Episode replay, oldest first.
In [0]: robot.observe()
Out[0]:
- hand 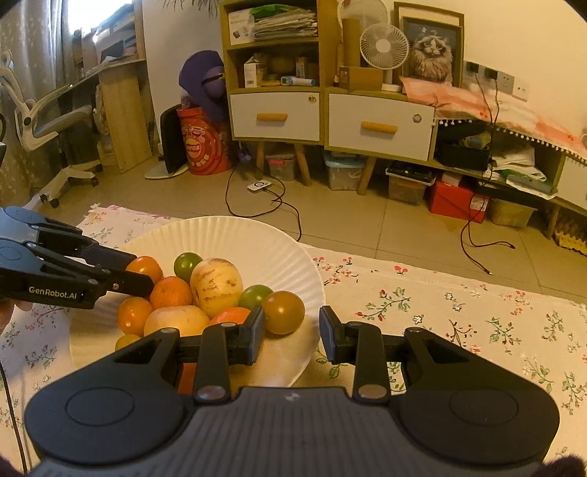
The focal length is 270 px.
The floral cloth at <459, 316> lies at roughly 20.5 cm from the camera.
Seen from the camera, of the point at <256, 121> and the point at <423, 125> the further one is the point at <256, 121>.
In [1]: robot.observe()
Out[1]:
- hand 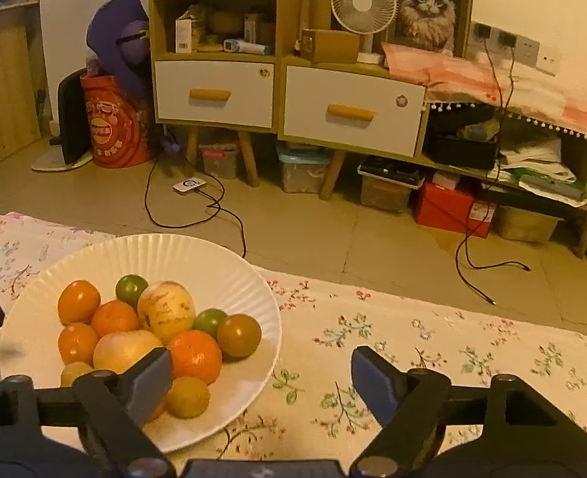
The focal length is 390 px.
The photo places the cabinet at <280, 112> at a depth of 101.0 cm.
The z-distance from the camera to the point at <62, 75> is 138.1 cm.
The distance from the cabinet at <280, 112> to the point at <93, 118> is 67.4 cm.
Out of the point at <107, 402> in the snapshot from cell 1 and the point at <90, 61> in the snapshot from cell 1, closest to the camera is the point at <107, 402> in the snapshot from cell 1.
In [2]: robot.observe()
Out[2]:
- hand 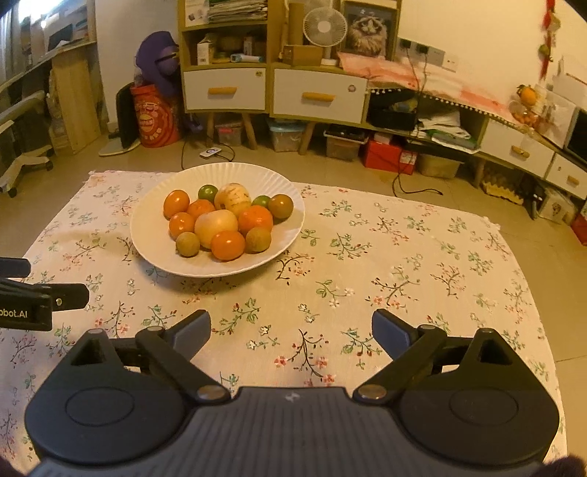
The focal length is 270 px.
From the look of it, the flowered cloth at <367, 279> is 28.9 cm from the camera.
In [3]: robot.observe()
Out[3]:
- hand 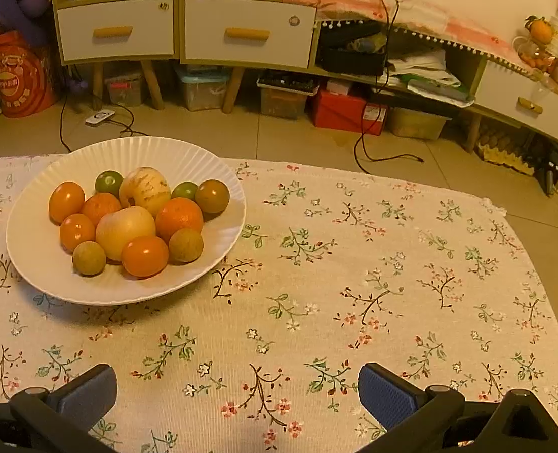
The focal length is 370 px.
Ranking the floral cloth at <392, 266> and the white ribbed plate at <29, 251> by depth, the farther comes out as the floral cloth.
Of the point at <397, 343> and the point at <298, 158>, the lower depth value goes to the point at <397, 343>.
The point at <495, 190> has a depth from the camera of 110.6 cm.
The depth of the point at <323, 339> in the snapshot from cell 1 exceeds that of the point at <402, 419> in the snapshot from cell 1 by 23.1 cm.
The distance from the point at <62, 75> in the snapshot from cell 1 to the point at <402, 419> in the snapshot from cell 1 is 183.1 cm.
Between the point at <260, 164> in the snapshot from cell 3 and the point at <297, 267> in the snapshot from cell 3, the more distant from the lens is the point at <260, 164> in the snapshot from cell 3.
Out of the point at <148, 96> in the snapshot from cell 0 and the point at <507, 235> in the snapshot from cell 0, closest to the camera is the point at <507, 235> in the snapshot from cell 0.
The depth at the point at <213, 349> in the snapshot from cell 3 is 24.8 cm.
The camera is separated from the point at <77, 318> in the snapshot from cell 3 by 25.6 cm.
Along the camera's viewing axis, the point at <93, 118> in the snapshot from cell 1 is 117.3 cm out.
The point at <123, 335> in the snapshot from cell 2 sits 22.8 cm from the camera.
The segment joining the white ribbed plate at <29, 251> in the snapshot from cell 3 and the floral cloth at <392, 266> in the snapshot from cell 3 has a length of 31.4 cm.
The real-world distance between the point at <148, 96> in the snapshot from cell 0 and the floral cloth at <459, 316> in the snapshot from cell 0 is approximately 192.3 cm.
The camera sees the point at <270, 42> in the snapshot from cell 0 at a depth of 75.1 cm.
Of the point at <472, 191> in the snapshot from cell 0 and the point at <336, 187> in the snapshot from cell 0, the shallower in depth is the point at <472, 191> in the snapshot from cell 0.
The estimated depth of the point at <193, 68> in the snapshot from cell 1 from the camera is 98.4 cm.
